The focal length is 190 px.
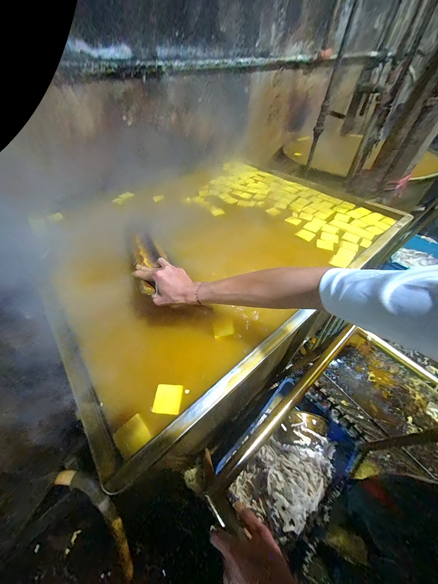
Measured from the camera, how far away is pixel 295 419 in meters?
0.781

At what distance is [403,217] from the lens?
76.7 centimetres

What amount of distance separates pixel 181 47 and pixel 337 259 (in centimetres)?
111.9

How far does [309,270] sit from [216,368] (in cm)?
30.9

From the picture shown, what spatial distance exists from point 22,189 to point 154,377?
3.094 feet

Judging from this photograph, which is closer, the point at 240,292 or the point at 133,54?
the point at 240,292

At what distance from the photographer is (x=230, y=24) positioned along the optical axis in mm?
920

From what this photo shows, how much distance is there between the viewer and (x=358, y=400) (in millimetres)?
1217

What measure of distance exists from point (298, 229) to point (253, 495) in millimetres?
1039

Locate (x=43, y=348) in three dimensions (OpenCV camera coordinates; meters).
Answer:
(-0.480, 0.155, 0.532)

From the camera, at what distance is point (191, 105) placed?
105.1 cm

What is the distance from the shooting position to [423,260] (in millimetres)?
1435

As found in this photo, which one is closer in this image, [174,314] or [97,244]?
[174,314]

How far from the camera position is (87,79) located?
0.736m

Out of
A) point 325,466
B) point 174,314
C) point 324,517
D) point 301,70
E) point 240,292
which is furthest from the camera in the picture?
point 301,70

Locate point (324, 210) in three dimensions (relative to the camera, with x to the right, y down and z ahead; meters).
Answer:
(0.473, -0.366, 0.876)

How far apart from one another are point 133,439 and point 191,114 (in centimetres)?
146.0

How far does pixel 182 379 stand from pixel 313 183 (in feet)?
3.671

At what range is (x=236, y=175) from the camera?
3.739 ft

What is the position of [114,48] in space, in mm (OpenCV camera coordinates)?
(-399, -928, 743)

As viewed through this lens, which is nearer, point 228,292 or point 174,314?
point 228,292

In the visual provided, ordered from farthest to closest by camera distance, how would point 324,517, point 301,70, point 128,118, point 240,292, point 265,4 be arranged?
point 301,70
point 265,4
point 128,118
point 324,517
point 240,292

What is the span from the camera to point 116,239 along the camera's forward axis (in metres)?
1.001
